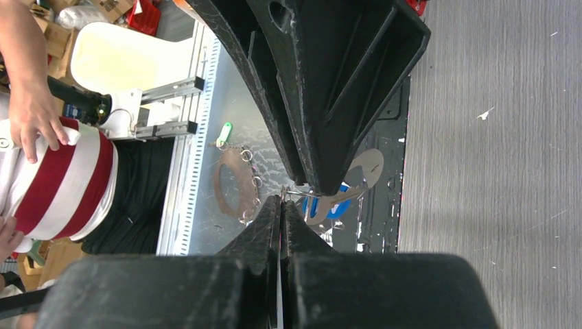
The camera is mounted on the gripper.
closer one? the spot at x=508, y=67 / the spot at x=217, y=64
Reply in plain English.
Looking at the spot at x=508, y=67 and the spot at x=217, y=64, what sits nearer the lens is the spot at x=508, y=67.
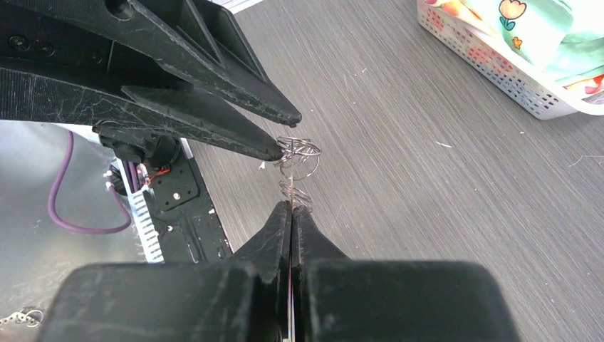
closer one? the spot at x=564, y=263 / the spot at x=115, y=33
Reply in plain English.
Looking at the spot at x=564, y=263 and the spot at x=115, y=33, what sits nearer the lens is the spot at x=115, y=33.
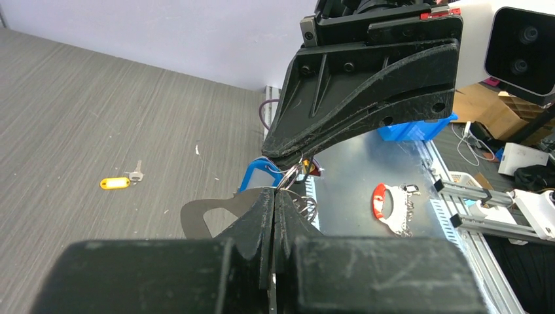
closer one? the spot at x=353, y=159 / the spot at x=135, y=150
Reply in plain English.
Looking at the spot at x=353, y=159 and the spot at x=135, y=150, what sits nearer the lens is the spot at x=135, y=150.
